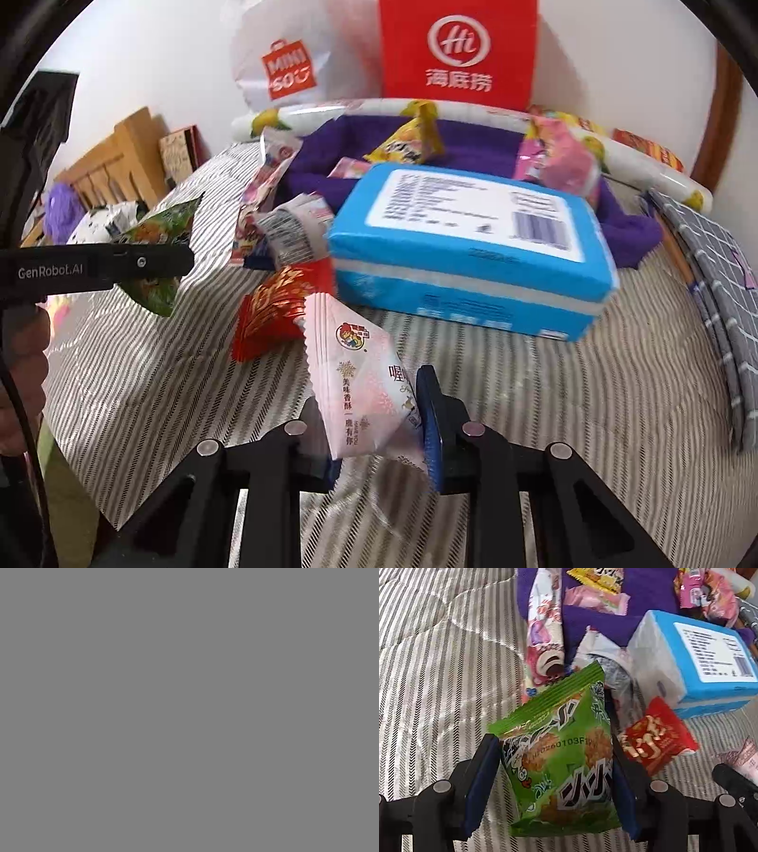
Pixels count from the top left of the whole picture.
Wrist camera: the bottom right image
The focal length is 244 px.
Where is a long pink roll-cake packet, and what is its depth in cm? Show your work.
Position in the image: (546, 621)
Opposite edges: (526, 620), (561, 621)
Size in the image = √((561 − 526)² + (621 − 620)²) = 35 px
Actual size ≈ 2.7 cm
Depth = focal length × actual size / size in the image = 244 × 2.7 / 35 = 18.8 cm
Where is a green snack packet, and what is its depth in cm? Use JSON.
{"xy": [560, 755], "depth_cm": 8.5}
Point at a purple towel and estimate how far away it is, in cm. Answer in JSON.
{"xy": [649, 570], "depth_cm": 36.9}
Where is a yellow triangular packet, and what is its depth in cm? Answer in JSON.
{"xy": [601, 572], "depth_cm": 26.8}
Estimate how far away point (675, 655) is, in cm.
17.5
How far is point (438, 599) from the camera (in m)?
0.230
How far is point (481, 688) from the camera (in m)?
0.185
